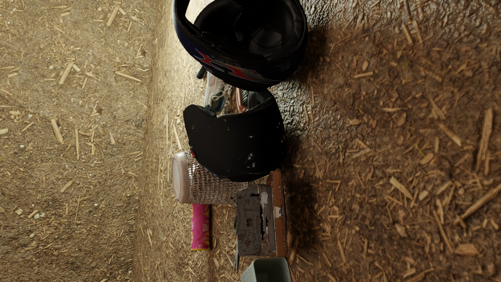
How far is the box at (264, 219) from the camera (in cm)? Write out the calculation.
Edge pixels: (272, 171), (272, 256)
True span across the view ≈ 20.2 cm
Span in pixels = 256 - 171 = 85 px
Focal length ≈ 360 px
Distance from the camera = focal length · true span / span in pixels = 360 · 20.2 / 85 = 85.6 cm
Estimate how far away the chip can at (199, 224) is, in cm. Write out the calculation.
Edge pixels: (200, 204), (200, 250)
True span across the view ≈ 17.3 cm
Span in pixels = 250 - 204 = 46 px
Distance from the camera = focal length · true span / span in pixels = 360 · 17.3 / 46 = 135.4 cm
